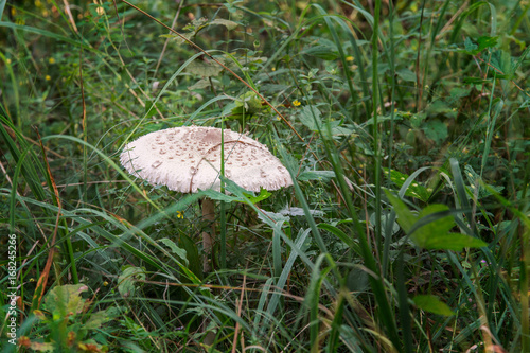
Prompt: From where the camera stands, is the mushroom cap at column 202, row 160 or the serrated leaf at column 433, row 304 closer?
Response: the serrated leaf

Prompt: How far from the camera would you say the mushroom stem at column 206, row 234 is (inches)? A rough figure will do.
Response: 33 in

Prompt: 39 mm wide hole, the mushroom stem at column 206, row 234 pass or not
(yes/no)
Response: yes

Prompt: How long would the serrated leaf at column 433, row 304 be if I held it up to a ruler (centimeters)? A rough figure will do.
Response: 4 cm

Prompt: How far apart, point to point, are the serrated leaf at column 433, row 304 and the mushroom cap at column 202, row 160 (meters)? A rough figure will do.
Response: 0.32 m

